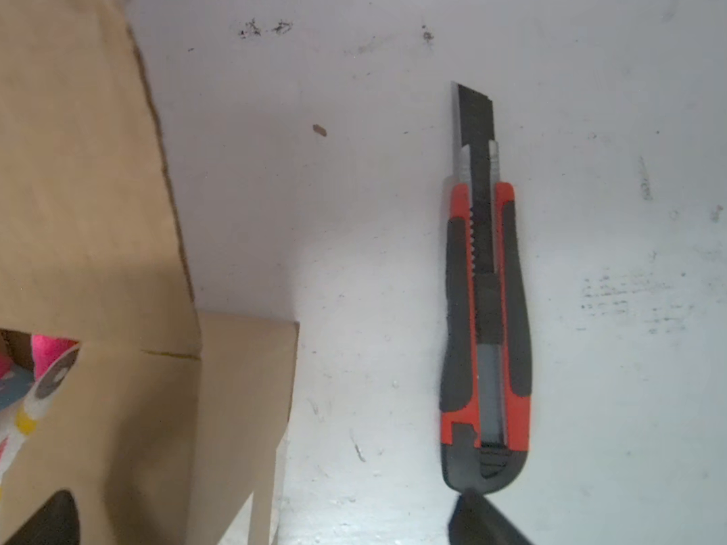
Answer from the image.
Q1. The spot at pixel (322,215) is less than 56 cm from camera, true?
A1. yes

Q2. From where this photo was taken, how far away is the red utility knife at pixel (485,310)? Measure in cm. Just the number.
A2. 23.8

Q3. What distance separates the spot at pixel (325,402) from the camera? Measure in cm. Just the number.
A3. 24.8

